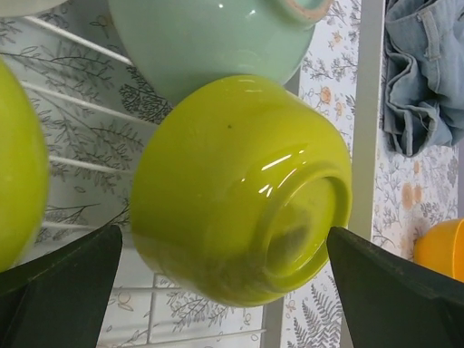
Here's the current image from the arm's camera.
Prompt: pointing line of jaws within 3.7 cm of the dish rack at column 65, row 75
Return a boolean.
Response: False

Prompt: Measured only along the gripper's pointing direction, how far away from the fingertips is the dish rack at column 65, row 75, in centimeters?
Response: Approx. 8.4 cm

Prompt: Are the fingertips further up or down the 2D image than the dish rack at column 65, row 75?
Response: Down

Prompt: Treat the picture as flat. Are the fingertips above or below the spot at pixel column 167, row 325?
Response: Above

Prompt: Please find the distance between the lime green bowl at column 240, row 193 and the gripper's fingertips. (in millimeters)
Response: Approx. 29 mm

